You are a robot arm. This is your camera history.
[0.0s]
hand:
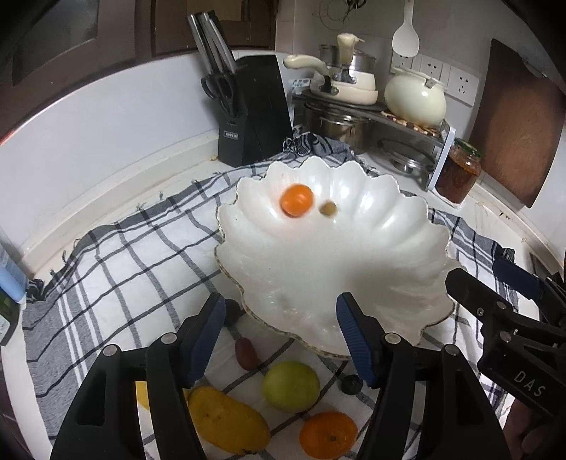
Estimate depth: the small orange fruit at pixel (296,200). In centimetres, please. 28.5
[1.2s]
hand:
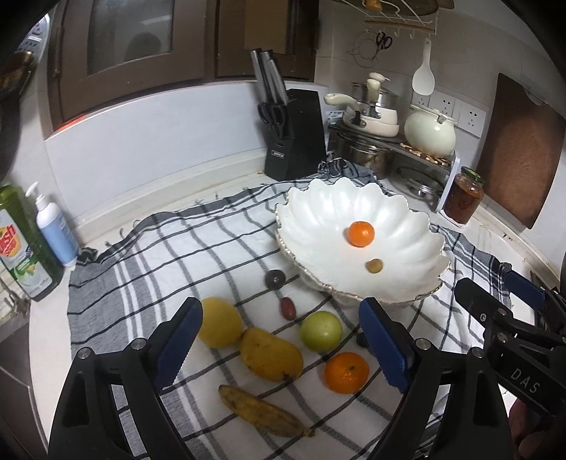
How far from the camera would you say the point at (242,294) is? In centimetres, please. 28.8
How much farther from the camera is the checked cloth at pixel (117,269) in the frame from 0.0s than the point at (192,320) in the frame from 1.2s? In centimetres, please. 15.0
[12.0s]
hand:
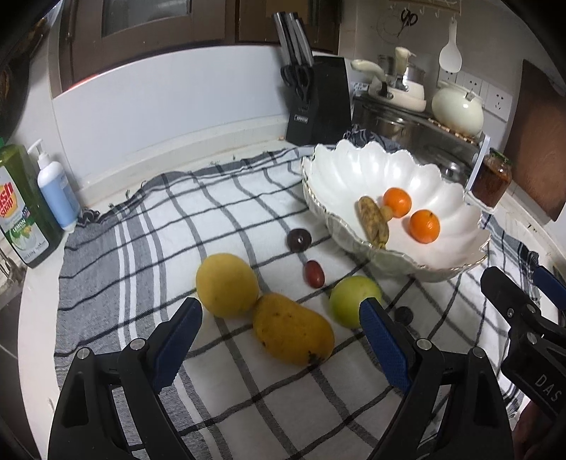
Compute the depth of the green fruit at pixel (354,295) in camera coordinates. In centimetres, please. 16.8
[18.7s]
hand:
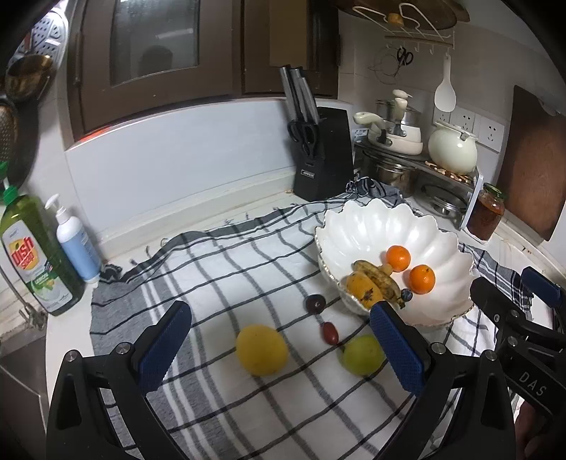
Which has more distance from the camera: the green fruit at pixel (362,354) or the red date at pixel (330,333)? red date
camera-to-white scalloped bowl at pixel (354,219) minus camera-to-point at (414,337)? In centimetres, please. 32.1
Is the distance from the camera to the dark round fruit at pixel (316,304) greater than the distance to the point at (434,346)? yep
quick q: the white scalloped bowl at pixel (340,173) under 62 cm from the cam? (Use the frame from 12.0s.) yep
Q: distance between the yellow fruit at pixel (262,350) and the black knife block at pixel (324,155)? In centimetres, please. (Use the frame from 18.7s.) 41.3
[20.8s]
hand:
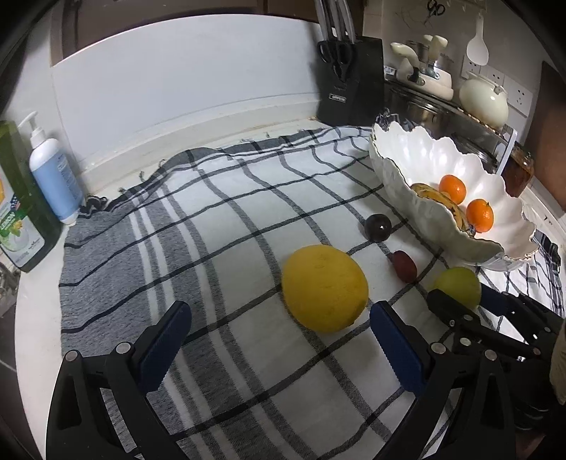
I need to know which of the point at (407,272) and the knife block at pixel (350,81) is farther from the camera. knife block at pixel (350,81)
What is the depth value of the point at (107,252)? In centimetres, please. 18.4
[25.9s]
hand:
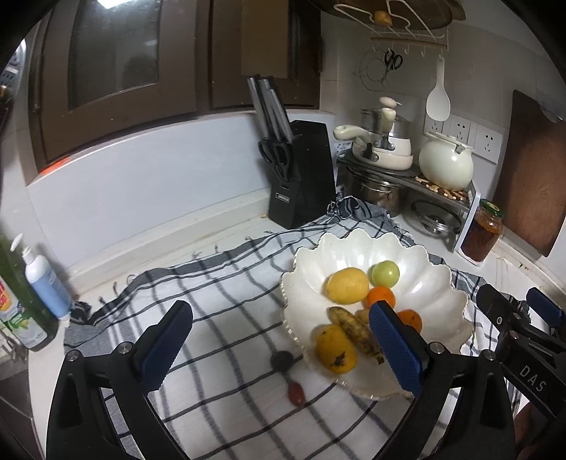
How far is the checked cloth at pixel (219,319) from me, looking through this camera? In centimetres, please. 30.0
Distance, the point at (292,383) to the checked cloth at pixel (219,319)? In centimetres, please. 14.4
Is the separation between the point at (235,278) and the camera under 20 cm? nope
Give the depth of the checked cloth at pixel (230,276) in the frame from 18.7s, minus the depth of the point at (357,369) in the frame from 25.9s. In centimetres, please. 11.9
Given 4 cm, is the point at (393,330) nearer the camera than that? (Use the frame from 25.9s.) nope
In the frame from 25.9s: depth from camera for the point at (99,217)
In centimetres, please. 29.6
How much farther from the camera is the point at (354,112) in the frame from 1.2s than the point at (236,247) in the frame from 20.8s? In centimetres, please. 31.2
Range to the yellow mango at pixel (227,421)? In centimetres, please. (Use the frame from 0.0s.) 11.9
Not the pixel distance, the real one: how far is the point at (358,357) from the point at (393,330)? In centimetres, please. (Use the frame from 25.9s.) 19.9
